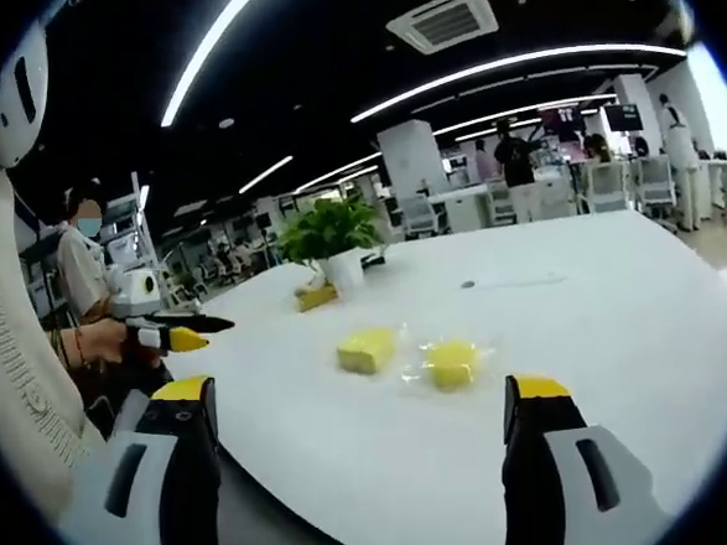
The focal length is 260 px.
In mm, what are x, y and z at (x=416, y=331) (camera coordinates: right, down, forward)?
(107, 118, 509)

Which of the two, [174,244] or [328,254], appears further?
[174,244]

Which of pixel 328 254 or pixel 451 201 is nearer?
pixel 328 254

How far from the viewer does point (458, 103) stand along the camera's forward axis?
185.86 inches

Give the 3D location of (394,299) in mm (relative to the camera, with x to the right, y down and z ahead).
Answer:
(84, 72, 702)

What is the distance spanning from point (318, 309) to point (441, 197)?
9.785 feet

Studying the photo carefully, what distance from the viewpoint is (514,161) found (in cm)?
230.8

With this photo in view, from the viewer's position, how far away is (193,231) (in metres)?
5.036

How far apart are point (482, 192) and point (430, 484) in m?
3.295

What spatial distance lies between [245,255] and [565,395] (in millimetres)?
5775

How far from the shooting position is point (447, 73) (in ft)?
9.734

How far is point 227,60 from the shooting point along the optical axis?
169.1 cm

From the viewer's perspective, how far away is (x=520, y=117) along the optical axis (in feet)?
14.928

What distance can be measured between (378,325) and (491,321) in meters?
0.253

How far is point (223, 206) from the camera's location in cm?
508.6

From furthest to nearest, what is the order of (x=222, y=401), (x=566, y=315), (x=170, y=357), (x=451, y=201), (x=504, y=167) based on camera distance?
1. (x=451, y=201)
2. (x=504, y=167)
3. (x=170, y=357)
4. (x=222, y=401)
5. (x=566, y=315)

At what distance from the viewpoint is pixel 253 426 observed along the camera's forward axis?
0.353m

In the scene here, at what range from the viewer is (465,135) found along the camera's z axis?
207.40 inches

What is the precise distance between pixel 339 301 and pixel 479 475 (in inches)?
26.43

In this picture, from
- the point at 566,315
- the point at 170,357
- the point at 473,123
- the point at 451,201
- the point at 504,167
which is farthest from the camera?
the point at 473,123

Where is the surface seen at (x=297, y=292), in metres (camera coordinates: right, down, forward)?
(-0.213, 0.067, 0.832)

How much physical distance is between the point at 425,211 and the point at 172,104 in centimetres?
334.9

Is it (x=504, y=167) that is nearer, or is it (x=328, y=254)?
(x=328, y=254)
